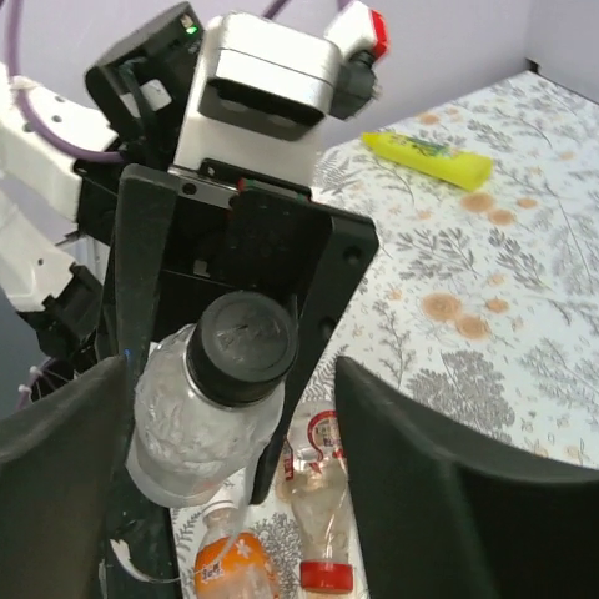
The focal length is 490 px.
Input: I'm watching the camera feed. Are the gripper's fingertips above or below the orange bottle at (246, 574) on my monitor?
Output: above
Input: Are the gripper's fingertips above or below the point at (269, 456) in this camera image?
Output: above
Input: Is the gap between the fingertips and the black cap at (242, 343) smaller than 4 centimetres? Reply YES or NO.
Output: YES
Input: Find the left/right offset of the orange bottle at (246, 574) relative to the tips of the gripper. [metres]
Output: right 0.01
